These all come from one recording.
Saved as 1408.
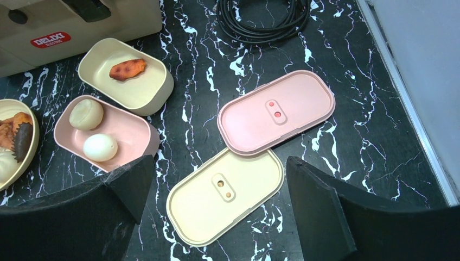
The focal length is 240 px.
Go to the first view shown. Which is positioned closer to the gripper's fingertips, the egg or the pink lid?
pink lid

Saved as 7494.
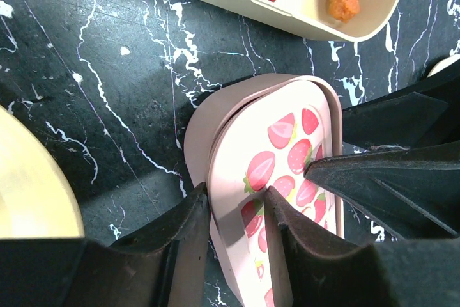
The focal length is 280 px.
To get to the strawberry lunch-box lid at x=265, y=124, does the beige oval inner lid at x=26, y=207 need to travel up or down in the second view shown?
up

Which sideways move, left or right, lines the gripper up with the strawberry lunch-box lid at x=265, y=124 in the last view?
right

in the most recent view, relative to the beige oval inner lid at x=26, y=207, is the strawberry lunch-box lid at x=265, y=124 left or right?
right

